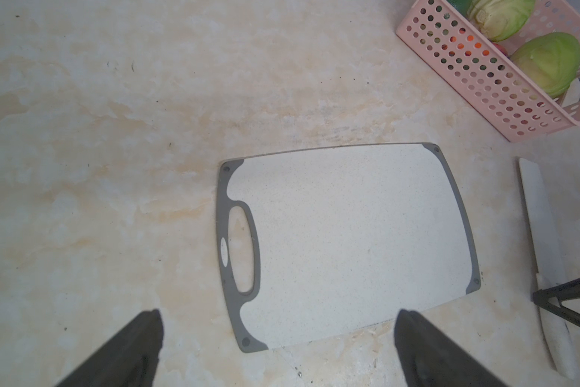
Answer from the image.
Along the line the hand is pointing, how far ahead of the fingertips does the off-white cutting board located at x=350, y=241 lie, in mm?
174 mm
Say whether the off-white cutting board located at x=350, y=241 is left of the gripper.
no
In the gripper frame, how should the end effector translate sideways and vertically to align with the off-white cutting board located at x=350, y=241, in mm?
right by 102 mm, down by 124 mm
